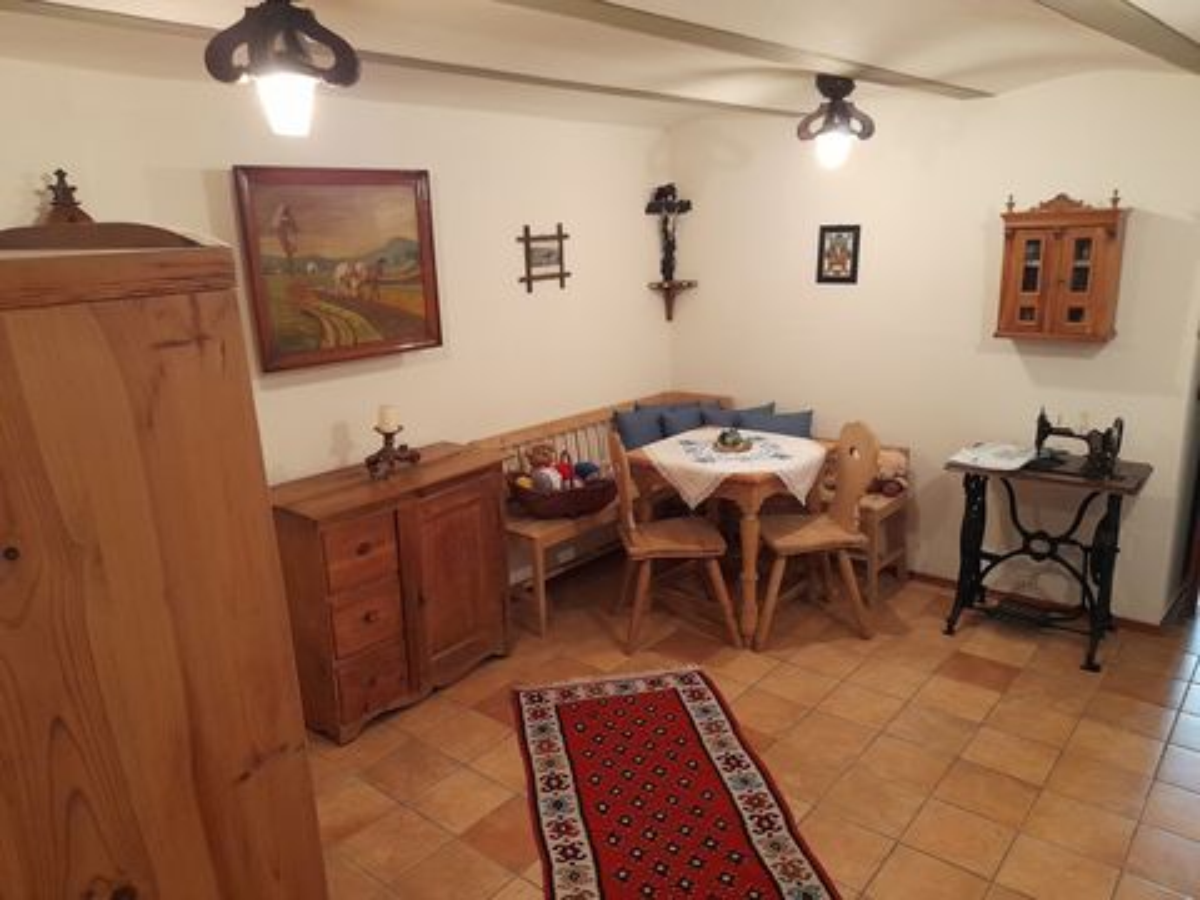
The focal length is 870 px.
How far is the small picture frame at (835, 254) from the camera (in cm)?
443.2
